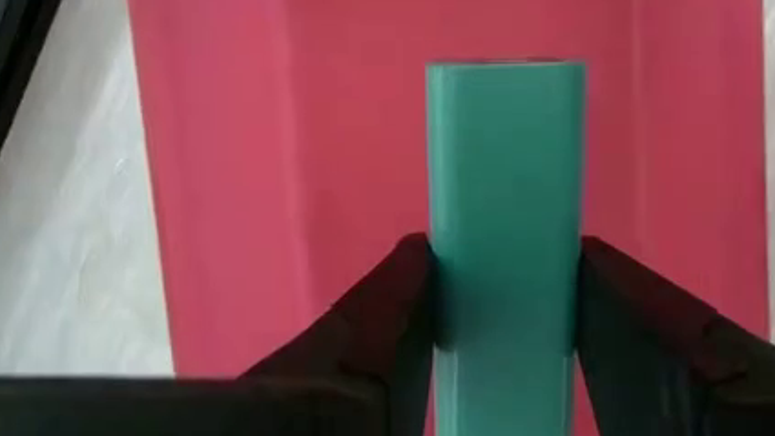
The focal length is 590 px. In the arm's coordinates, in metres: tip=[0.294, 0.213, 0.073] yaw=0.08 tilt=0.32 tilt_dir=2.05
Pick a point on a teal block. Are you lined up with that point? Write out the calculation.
Teal block: pixel (506, 234)
Where the gripper would land: (484, 269)
Gap right in the picture: about 0.004 m
Gap up in the picture: about 0.010 m
Picture right, in the arm's axes = (cos(yaw), sin(yaw)) = (cos(0.08), sin(0.08)) = (0.997, 0.080)
Picture up, in the arm's axes = (-sin(yaw), cos(yaw)) = (-0.080, 0.997)
Move = gap right * picture right + gap up * picture up = 0.004 * (0.997, 0.080) + 0.010 * (-0.080, 0.997) = (0.003, 0.010) m
Goal = tip + move = (0.294, 0.213) + (0.003, 0.010) = (0.297, 0.223) m
Distance to move = sqrt(0.003^2 + 0.010^2) = 0.010 m
Lined up (within 0.02 m)? 0.010 < 0.02, so yes
